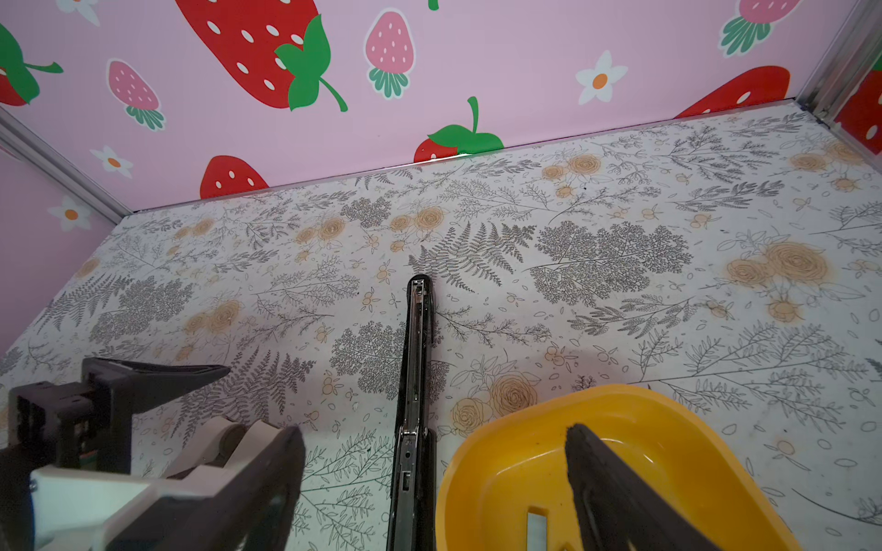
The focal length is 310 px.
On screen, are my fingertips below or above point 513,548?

above

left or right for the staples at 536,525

right

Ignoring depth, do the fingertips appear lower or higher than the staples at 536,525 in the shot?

higher

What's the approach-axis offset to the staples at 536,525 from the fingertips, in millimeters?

49 mm

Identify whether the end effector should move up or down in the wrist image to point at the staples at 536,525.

down

